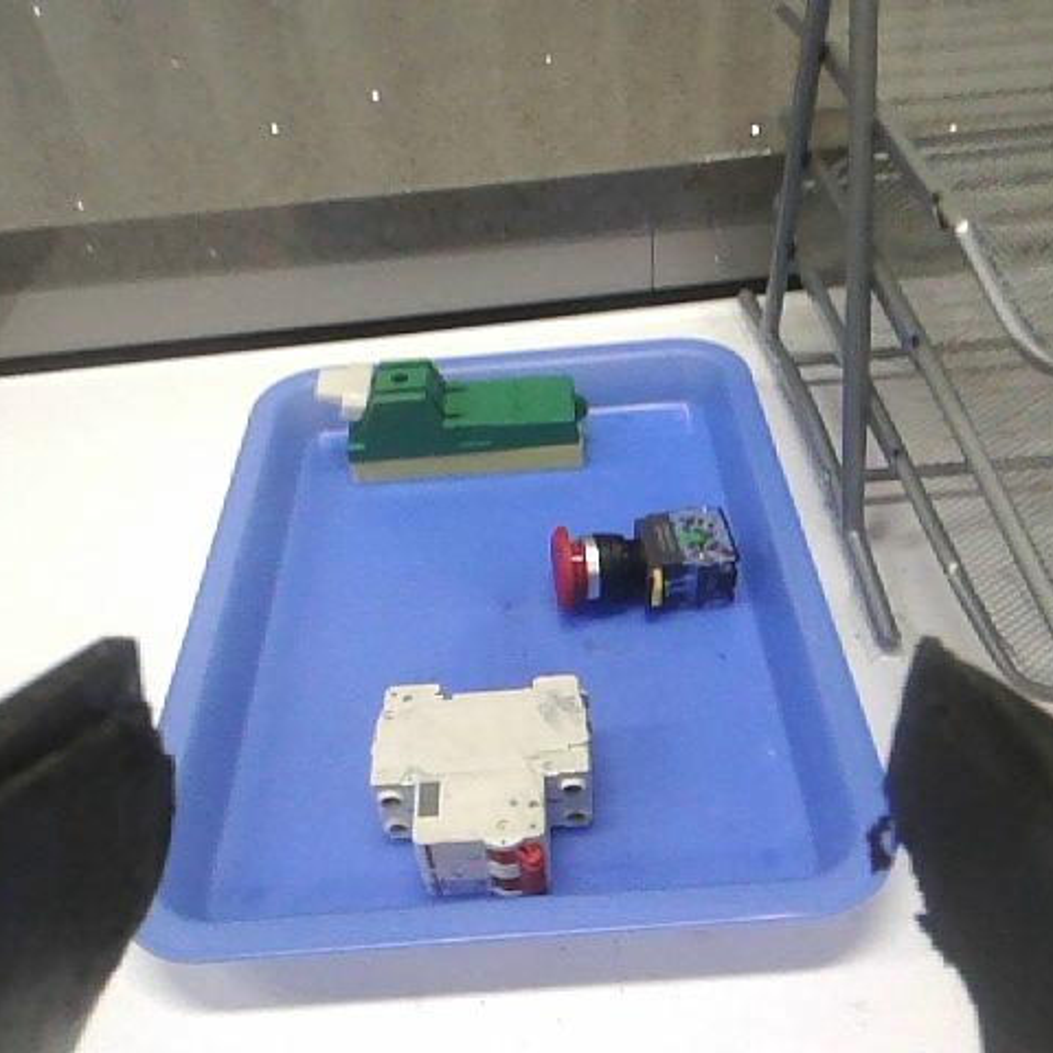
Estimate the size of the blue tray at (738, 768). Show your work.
True size ~ 25.6 cm
Opposite edges: (176, 670), (831, 622)
Apparent size = sqrt((831 - 176)**2 + (670 - 622)**2) = 657 px
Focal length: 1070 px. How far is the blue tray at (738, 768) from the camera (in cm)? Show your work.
Depth = focal length * true size / apparent size = 1070 * 25.6 / 657 = 41.7 cm
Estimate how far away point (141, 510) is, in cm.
55.0
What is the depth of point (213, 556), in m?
0.473
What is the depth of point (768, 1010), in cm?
33.9
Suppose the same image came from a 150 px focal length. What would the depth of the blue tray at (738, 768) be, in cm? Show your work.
Depth = focal length * true size / apparent size = 150 * 25.6 / 657 = 5.8 cm
